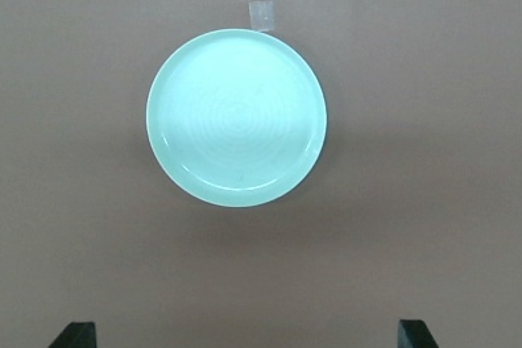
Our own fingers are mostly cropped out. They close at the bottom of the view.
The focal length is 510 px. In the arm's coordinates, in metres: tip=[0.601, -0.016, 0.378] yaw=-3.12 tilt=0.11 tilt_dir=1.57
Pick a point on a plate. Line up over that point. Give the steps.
Plate: pixel (236, 103)
Going straight down, the gripper lands at: (270, 125)
Gap right in the image ≈ -0.035 m
Gap up in the image ≈ 0.023 m
Image right, in the arm's axes = (cos(yaw), sin(yaw)) = (cos(-3.12), sin(-3.12)) = (-1.000, -0.022)
Image up, in the arm's axes = (-sin(yaw), cos(yaw)) = (0.022, -1.000)
Move = gap right × image right + gap up × image up = -0.035 × (-1.000, -0.022) + 0.023 × (0.022, -1.000) = (0.036, -0.022) m
Target = tip + move = (0.601, -0.016) + (0.036, -0.022) = (0.637, -0.038) m
Length of the move = √(0.036² + (-0.022)²) = 0.042 m
Lined up to begin with (within 0.02 m)? 0.042 ≥ 0.02, so no
